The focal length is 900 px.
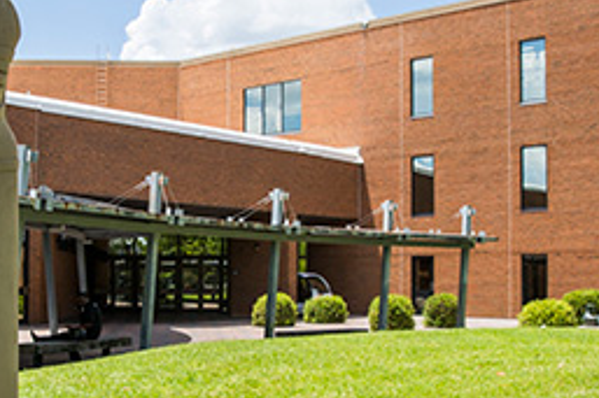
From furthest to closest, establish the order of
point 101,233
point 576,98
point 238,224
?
point 576,98
point 101,233
point 238,224

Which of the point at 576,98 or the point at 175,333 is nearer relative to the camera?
the point at 175,333

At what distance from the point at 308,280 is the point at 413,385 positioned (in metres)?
27.5

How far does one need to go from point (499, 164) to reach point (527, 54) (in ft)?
13.8

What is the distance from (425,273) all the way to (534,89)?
809 centimetres

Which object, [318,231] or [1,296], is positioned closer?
[1,296]

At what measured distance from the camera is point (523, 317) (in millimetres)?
26772

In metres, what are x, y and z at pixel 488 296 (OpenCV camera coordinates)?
(7.09, 3.75, 35.02)

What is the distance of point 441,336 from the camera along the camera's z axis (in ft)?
57.6

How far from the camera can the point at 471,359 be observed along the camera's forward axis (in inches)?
556

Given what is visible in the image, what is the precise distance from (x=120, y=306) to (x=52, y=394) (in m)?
32.2

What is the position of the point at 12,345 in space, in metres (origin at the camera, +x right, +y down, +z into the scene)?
(-1.23, 0.63, 3.76)

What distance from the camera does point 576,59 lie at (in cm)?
3414

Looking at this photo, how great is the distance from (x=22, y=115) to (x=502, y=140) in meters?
18.2

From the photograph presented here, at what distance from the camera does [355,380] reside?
1167 centimetres

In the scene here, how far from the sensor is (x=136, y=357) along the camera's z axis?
44.7 feet

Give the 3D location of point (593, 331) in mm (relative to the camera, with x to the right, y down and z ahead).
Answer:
(6019, 2770, 19252)

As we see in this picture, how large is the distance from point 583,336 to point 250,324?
14.2 meters

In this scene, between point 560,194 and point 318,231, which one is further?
point 560,194

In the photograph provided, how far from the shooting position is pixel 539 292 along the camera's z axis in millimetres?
34495

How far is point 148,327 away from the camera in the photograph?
56.2 feet

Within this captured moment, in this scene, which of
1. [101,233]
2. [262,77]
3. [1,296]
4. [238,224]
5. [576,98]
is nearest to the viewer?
[1,296]

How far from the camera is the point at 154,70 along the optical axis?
45.1 metres
